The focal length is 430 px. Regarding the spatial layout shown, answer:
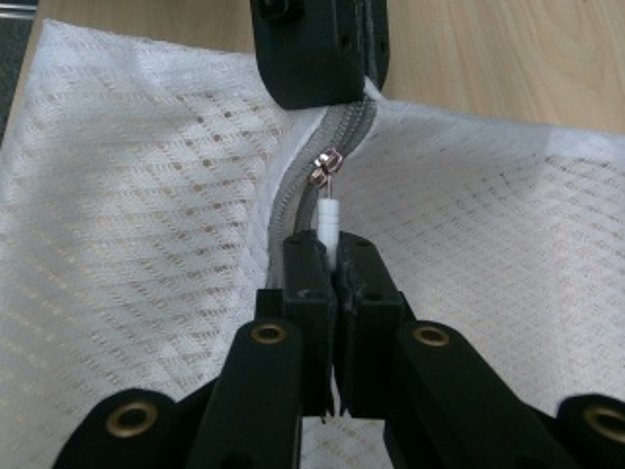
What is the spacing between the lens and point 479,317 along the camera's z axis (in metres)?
0.155

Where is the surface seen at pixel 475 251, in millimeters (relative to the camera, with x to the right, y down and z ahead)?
(61, 6, 165)

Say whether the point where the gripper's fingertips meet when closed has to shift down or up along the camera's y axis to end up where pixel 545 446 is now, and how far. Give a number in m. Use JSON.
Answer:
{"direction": "down", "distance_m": 0.017}

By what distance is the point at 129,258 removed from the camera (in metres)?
0.145

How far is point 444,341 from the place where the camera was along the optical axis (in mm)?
69

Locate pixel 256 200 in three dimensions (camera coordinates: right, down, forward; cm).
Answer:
(-2.1, -1.3, 15.5)

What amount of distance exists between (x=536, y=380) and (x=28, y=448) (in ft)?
0.542

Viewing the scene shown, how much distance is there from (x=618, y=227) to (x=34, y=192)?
0.739ft

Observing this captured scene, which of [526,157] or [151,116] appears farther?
[526,157]

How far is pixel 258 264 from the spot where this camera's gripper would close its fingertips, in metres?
0.041

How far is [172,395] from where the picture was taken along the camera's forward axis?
5.18 inches

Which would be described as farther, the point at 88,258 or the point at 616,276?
the point at 616,276

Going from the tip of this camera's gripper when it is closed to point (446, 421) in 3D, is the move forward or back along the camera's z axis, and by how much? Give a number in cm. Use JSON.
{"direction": "back", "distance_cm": 6.0}

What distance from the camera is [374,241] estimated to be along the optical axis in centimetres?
16.1

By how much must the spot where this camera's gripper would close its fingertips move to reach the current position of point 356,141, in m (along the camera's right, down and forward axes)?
(0.010, -0.028, -0.011)

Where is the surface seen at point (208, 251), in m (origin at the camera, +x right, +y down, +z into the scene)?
(-0.038, 0.006, 0.150)

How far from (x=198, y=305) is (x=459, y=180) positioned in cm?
11.3

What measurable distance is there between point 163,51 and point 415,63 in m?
0.111

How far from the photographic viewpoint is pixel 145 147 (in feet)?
0.518

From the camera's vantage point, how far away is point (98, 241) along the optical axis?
145mm

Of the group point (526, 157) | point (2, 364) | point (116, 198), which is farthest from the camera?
point (526, 157)

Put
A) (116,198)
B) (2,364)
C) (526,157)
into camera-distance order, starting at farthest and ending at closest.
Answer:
(526,157)
(116,198)
(2,364)

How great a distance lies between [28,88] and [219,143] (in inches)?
3.09

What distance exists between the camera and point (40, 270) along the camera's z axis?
139 mm

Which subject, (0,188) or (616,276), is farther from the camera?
(616,276)

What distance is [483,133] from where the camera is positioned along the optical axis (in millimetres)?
178
